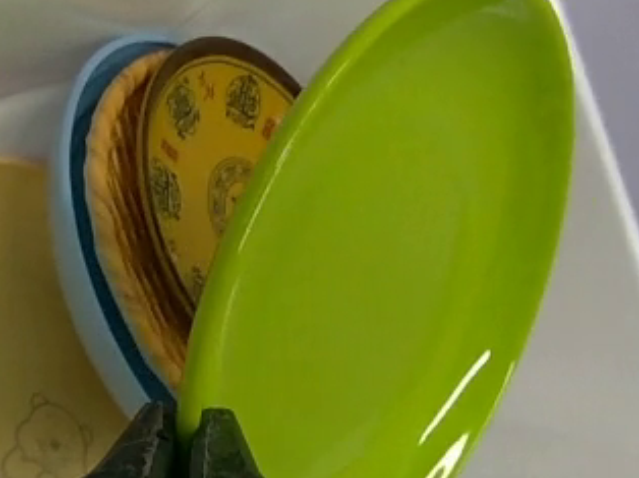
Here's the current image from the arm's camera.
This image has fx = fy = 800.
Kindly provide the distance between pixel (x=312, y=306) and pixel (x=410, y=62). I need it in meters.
Just about 0.053 m.
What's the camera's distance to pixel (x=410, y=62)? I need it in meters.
It's 0.168 m away.
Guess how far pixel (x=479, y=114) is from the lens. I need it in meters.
It's 0.201 m away.
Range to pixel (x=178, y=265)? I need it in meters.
I'd estimate 0.272 m.
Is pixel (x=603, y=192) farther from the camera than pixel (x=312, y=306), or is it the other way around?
Pixel (x=603, y=192).
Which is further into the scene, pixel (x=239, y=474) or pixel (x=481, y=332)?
pixel (x=481, y=332)
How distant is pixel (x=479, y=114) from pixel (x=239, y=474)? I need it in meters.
About 0.125 m apart.
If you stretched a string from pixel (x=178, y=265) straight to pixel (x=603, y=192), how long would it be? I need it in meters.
Looks like 0.177 m.
